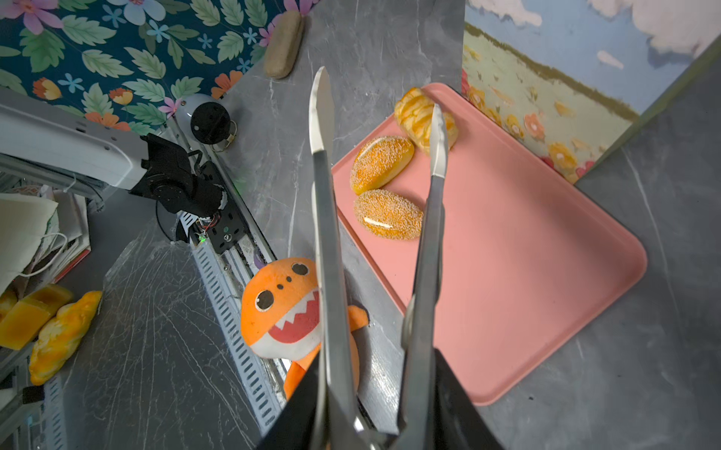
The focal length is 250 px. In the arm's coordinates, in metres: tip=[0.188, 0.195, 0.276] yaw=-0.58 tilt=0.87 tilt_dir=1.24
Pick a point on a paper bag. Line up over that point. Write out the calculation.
Paper bag: at (546, 89)
Going straight down, the gripper lands at: (374, 361)
Error right in the picture ≈ 0.142 m
Error up in the picture ≈ 0.219 m
Picture right, in the arm's axes = (cos(yaw), sin(yaw)) = (cos(-0.58), sin(-0.58)) = (0.836, -0.548)
Picture up, in the arm's axes = (-sin(yaw), cos(yaw)) = (0.548, 0.836)
Move = error right × picture right + error up × picture up = 0.142 × (0.836, -0.548) + 0.219 × (0.548, 0.836) = (0.239, 0.105) m
Goal = tip + move = (0.188, 0.195) + (0.239, 0.105) = (0.427, 0.300) m
Length of the move = √(0.239² + 0.105²) = 0.261 m
Lined up before the move (within 0.02 m)? 0.261 ≥ 0.02, so no
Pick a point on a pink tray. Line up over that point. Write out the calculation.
Pink tray: at (527, 253)
Going straight down, the gripper lands at: (374, 361)
Error right in the picture ≈ 0.127 m
Error up in the picture ≈ 0.089 m
Picture right, in the arm's axes = (cos(yaw), sin(yaw)) = (cos(-0.58), sin(-0.58)) = (0.836, -0.548)
Picture up, in the arm's axes = (-sin(yaw), cos(yaw)) = (0.548, 0.836)
Move = error right × picture right + error up × picture up = 0.127 × (0.836, -0.548) + 0.089 × (0.548, 0.836) = (0.155, 0.005) m
Goal = tip + move = (0.188, 0.195) + (0.155, 0.005) = (0.343, 0.200) m
Length of the move = √(0.155² + 0.005²) = 0.155 m
Lined up before the move (within 0.02 m)? 0.155 ≥ 0.02, so no
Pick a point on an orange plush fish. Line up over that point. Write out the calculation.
Orange plush fish: at (288, 308)
Going straight down, the gripper lands at: (374, 361)
Error right in the picture ≈ -0.158 m
Error up in the picture ≈ 0.027 m
Picture right, in the arm's axes = (cos(yaw), sin(yaw)) = (cos(-0.58), sin(-0.58)) = (0.836, -0.548)
Picture up, in the arm's axes = (-sin(yaw), cos(yaw)) = (0.548, 0.836)
Move = error right × picture right + error up × picture up = -0.158 × (0.836, -0.548) + 0.027 × (0.548, 0.836) = (-0.117, 0.109) m
Goal = tip + move = (0.188, 0.195) + (-0.117, 0.109) = (0.071, 0.304) m
Length of the move = √((-0.117)² + 0.109²) = 0.160 m
Lined up before the move (within 0.02 m)? 0.160 ≥ 0.02, so no
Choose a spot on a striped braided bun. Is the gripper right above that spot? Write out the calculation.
Striped braided bun: at (415, 113)
Going straight down, the gripper lands at: (374, 361)
Error right in the picture ≈ 0.003 m
Error up in the picture ≈ 0.291 m
Picture right, in the arm's axes = (cos(yaw), sin(yaw)) = (cos(-0.58), sin(-0.58)) = (0.836, -0.548)
Picture up, in the arm's axes = (-sin(yaw), cos(yaw)) = (0.548, 0.836)
Move = error right × picture right + error up × picture up = 0.003 × (0.836, -0.548) + 0.291 × (0.548, 0.836) = (0.162, 0.242) m
Goal = tip + move = (0.188, 0.195) + (0.162, 0.242) = (0.350, 0.437) m
Length of the move = √(0.162² + 0.242²) = 0.291 m
Lined up (within 0.02 m)? 0.291 ≥ 0.02, so no
